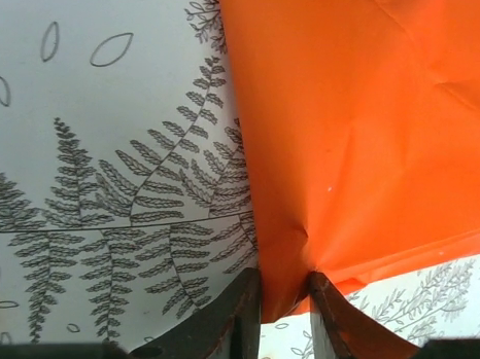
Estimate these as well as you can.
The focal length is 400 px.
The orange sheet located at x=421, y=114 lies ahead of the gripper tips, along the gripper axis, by 2.4 in.
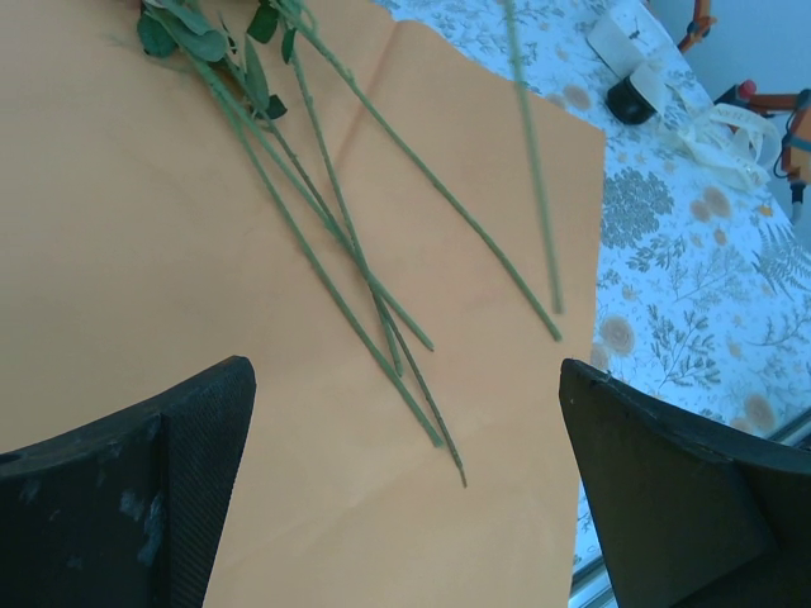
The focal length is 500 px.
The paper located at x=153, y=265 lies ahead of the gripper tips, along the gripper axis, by 6.5 in.
